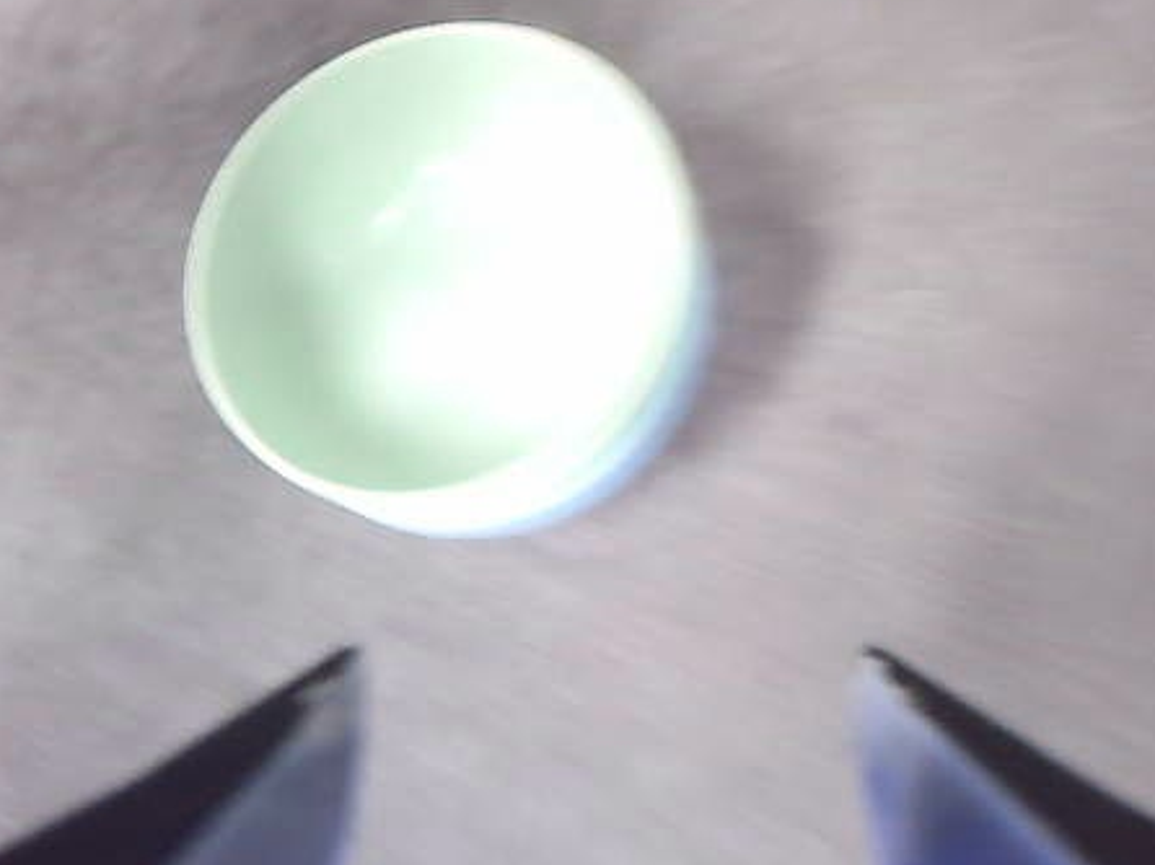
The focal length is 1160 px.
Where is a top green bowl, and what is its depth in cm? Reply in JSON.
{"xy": [444, 268], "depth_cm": 38.6}
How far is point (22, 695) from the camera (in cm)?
38.1
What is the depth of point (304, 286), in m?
0.360
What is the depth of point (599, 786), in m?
0.346
